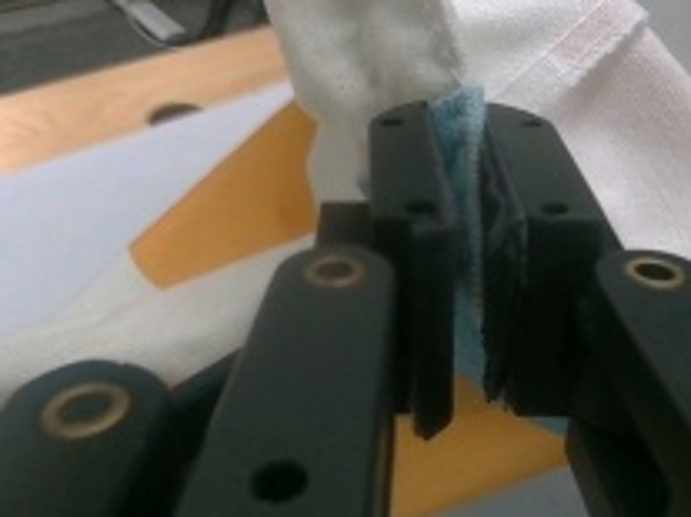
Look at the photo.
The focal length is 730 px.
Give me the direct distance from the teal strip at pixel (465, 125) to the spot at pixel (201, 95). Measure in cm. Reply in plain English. The teal strip at pixel (465, 125) and the spot at pixel (201, 95) are 48.9 centimeters apart.
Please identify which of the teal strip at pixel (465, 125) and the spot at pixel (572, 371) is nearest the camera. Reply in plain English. From the camera's viewpoint, the closer of the teal strip at pixel (465, 125) and the spot at pixel (572, 371) is the spot at pixel (572, 371).
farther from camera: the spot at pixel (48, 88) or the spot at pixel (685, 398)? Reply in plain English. From the camera's viewpoint, the farther of the spot at pixel (48, 88) and the spot at pixel (685, 398) is the spot at pixel (48, 88).
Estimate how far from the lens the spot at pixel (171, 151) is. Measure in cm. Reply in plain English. The distance from the camera to the spot at pixel (171, 151) is 48.6 centimeters.
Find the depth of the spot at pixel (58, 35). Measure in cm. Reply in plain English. From where the picture was taken, the spot at pixel (58, 35) is about 170.4 centimeters away.
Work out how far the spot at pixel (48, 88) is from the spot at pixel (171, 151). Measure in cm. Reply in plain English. The estimated distance from the spot at pixel (171, 151) to the spot at pixel (48, 88) is 12.6 centimeters.
